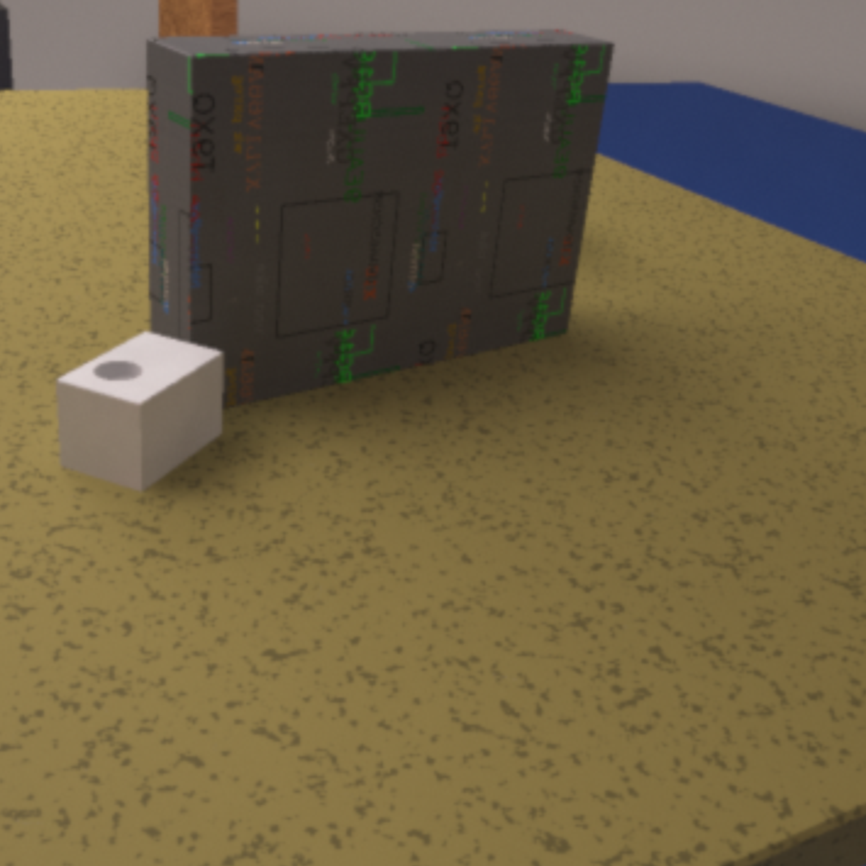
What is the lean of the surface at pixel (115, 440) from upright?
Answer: 0 degrees
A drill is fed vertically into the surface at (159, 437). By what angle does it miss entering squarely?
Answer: 90 degrees
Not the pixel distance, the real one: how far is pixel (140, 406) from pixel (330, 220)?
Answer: 13.8 cm
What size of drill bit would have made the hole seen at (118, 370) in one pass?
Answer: 2.0 cm
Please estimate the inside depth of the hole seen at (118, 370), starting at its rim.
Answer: 0.7 cm
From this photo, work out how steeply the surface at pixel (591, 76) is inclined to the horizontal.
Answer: 90 degrees
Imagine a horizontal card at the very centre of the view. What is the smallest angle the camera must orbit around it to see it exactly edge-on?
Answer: 27 degrees
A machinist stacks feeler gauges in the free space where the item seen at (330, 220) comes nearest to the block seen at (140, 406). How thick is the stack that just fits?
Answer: 0.5 cm
